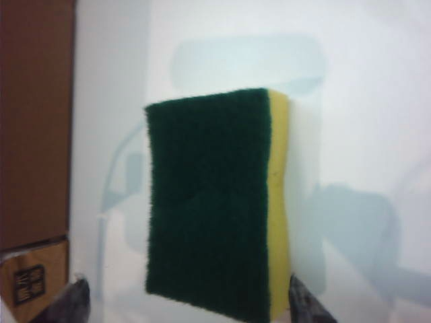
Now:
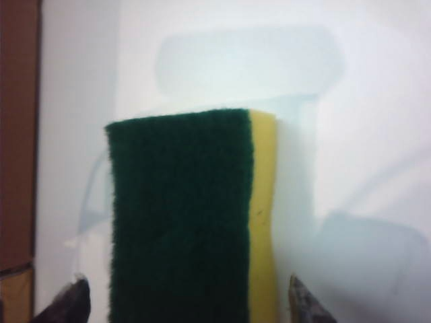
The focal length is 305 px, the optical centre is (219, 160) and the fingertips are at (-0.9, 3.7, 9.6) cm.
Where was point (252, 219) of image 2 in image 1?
[270, 178]
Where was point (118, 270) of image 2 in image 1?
[155, 227]
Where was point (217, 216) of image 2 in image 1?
[240, 176]
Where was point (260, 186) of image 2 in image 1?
[276, 150]
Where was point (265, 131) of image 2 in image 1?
[281, 107]
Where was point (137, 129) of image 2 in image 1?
[173, 108]
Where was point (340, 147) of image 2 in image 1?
[342, 120]
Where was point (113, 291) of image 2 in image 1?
[151, 244]
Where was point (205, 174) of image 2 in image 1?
[231, 143]
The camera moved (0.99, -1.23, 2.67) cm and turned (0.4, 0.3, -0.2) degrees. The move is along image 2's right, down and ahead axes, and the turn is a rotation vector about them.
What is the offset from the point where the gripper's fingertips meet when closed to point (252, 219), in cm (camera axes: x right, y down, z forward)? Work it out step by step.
Match in image 1: (270, 178)
Lens distortion: small
Without the rotation = (270, 178) rotated by (-0.4, -0.3, 0.2) degrees = (268, 180)
Parallax in y = 180 - 219 = -39 px
Pixels from centre = 180 - 160 = 20 px
Depth = (focal length * move down - pixels from centre * move ahead) / parallax = (305 * (-1.23) - 20 * 2.67) / (-39) = (-375.15 - 53.4) / (-39) = -428.55 / (-39) = 11.0 cm
Right of the camera = (x - centre x) * depth / focal length = (252 - 219) * 11.0 / 305 = 1.2 cm
Down from the camera = (y - centre y) * depth / focal length = (219 - 160) * 11.0 / 305 = 2.1 cm
From the fingertips = (right, down, depth) - fingertips = (1.2, 2.1, 11.0) - (-0.9, 3.7, 9.6) = (2.1, -1.6, 1.4) cm
Between the fingers? no
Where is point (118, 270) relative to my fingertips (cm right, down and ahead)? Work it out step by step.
Match in image 1: (155, 227)
Lens distortion: small
Without the rotation = (155, 227) rotated by (-0.4, -0.3, 0.2) degrees = (153, 229)
Parallax in y = 229 - 270 = -41 px
Pixels from centre = 229 - 160 = 69 px
Depth = (focal length * move down - pixels from centre * move ahead) / parallax = (305 * (-1.23) - 69 * 2.67) / (-41) = (-375.15 - 184.23) / (-41) = -559.38 / (-41) = 13.6 cm
Right of the camera = (x - centre x) * depth / focal length = (118 - 219) * 13.6 / 305 = -4.5 cm
Down from the camera = (y - centre y) * depth / focal length = (270 - 160) * 13.6 / 305 = 4.9 cm
From the fingertips = (right, down, depth) - fingertips = (-4.5, 4.9, 13.6) - (-0.9, 3.7, 9.6) = (-3.6, 1.2, 4.0) cm
Between the fingers? no
